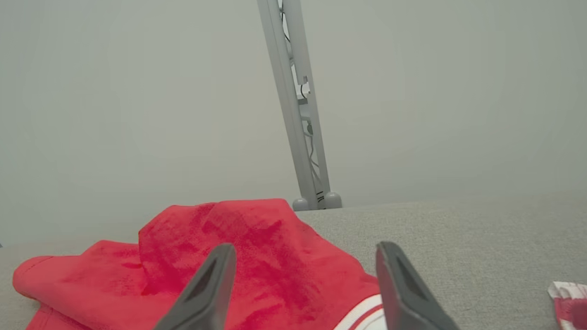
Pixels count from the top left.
Q: Please compare the spot at [394, 60] and the spot at [194, 255] and say which is nearer to the camera.
A: the spot at [194, 255]
Q: Let me know the depth of the spot at [302, 107].
A: 74.4 centimetres
Q: What's the camera depth reading for the spot at [32, 127]?
A: 83.6 centimetres
